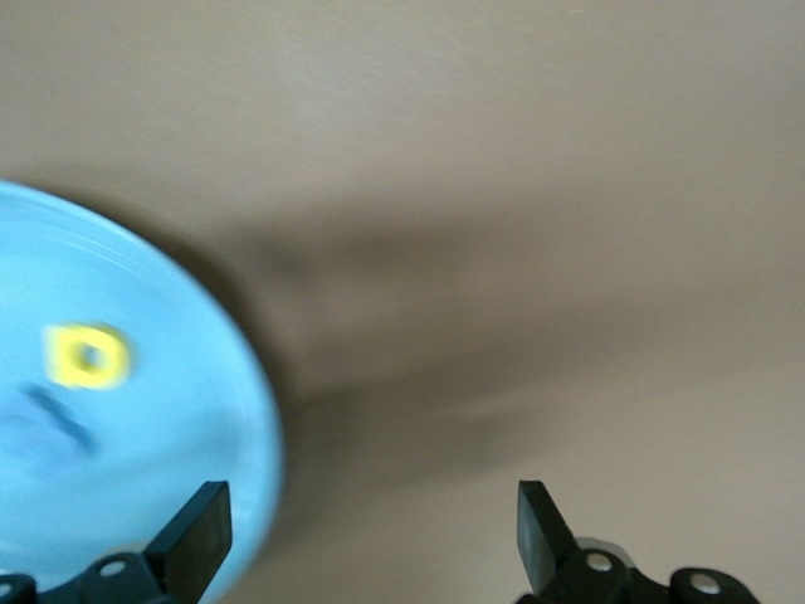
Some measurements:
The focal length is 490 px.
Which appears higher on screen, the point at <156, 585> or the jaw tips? The jaw tips are higher in the 2D image.
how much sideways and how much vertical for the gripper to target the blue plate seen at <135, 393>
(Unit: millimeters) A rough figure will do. Needs 96 millimetres to the left and 26 millimetres up to point at the blue plate seen at <135, 393>.
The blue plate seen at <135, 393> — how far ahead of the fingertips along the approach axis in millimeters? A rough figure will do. Roughly 28 millimetres.
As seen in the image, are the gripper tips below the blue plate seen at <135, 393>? Yes.
